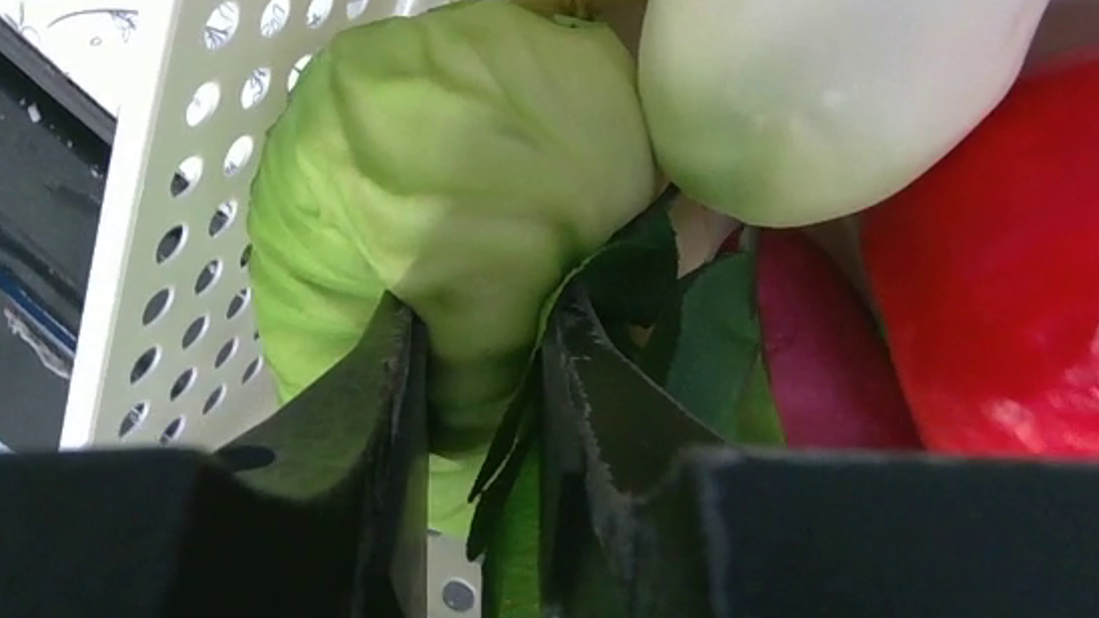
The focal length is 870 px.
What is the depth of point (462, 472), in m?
0.13
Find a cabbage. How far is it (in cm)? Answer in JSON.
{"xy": [456, 165], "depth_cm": 12.4}
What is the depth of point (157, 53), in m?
0.14
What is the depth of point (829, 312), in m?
0.16
